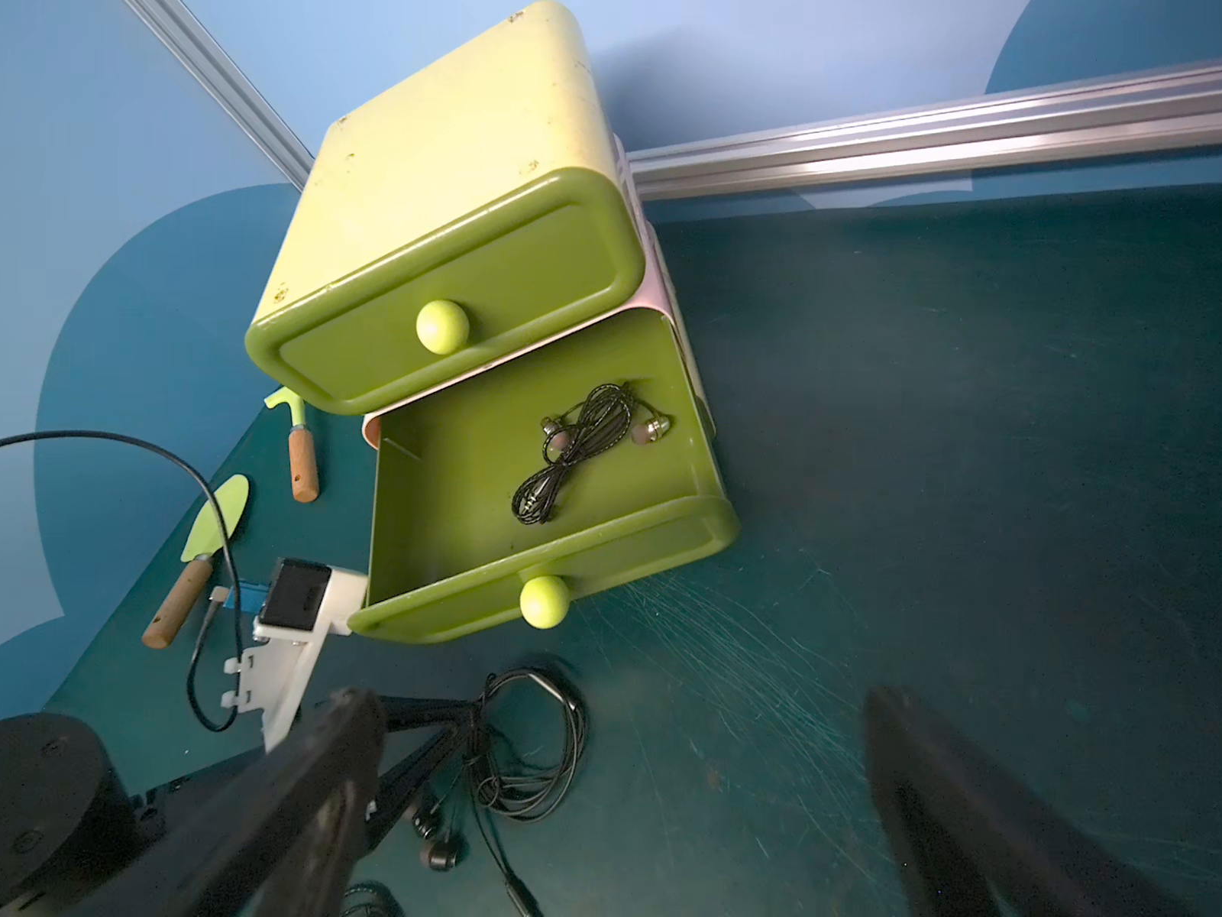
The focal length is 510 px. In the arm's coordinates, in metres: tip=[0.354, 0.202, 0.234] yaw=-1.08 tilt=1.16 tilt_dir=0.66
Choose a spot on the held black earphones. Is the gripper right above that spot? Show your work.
Held black earphones: pixel (573, 743)
Where the gripper would land: (774, 821)
Gap right in the image ≈ -0.109 m
Gap up in the image ≈ 0.037 m
Image right, in the arm's axes = (cos(yaw), sin(yaw)) = (cos(-1.08), sin(-1.08)) = (0.471, -0.882)
Image up, in the arm's axes = (-sin(yaw), cos(yaw)) = (0.882, 0.471)
Move = gap right · image right + gap up · image up = -0.109 · (0.471, -0.882) + 0.037 · (0.882, 0.471) = (-0.019, 0.114) m
New position = tip + move = (0.354, 0.202) + (-0.019, 0.114) = (0.335, 0.316) m
Distance to move = √((-0.019)² + 0.114²) = 0.116 m
Lined up (within 0.02 m)? 0.116 ≥ 0.02, so no
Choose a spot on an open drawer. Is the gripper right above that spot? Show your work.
Open drawer: pixel (589, 543)
Where the gripper would land: (774, 821)
Gap right in the image ≈ -0.046 m
Gap up in the image ≈ 0.089 m
Image right, in the arm's axes = (cos(yaw), sin(yaw)) = (cos(-1.08), sin(-1.08)) = (0.471, -0.882)
Image up, in the arm's axes = (-sin(yaw), cos(yaw)) = (0.882, 0.471)
Move = gap right · image right + gap up · image up = -0.046 · (0.471, -0.882) + 0.089 · (0.882, 0.471) = (0.057, 0.082) m
New position = tip + move = (0.354, 0.202) + (0.057, 0.082) = (0.411, 0.284) m
Distance to move = √(0.057² + 0.082²) = 0.100 m
Lined up (within 0.02 m)? 0.100 ≥ 0.02, so no
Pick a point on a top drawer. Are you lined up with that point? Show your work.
Top drawer: pixel (470, 302)
Where the gripper would land: (774, 821)
Gap right in the image ≈ -0.081 m
Gap up in the image ≈ 0.181 m
Image right, in the arm's axes = (cos(yaw), sin(yaw)) = (cos(-1.08), sin(-1.08)) = (0.471, -0.882)
Image up, in the arm's axes = (-sin(yaw), cos(yaw)) = (0.882, 0.471)
Move = gap right · image right + gap up · image up = -0.081 · (0.471, -0.882) + 0.181 · (0.882, 0.471) = (0.121, 0.157) m
New position = tip + move = (0.354, 0.202) + (0.121, 0.157) = (0.475, 0.359) m
Distance to move = √(0.121² + 0.157²) = 0.198 m
Lined up (within 0.02 m)? 0.198 ≥ 0.02, so no
